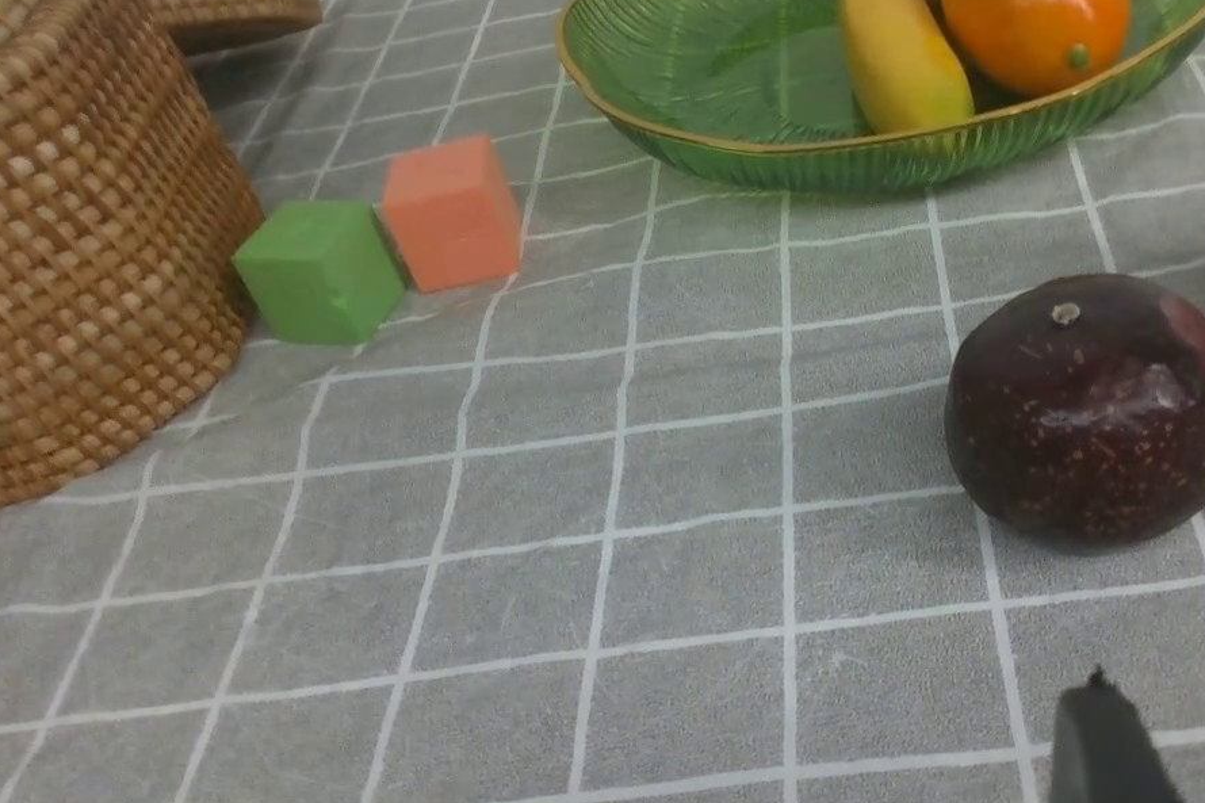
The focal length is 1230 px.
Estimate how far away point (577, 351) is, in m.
0.384
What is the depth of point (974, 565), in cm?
28.8
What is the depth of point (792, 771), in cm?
25.8
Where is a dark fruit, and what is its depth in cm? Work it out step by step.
Pixel: (1093, 412)
Edges: (1075, 275), (1106, 545)
Span in pixels = sqrt((1106 - 1075)**2 + (545 - 275)**2) = 272 px
Physical span ~ 6.1 cm
Depth = focal length * physical span / span in pixels = 1230 * 6.1 / 272 = 27.6 cm
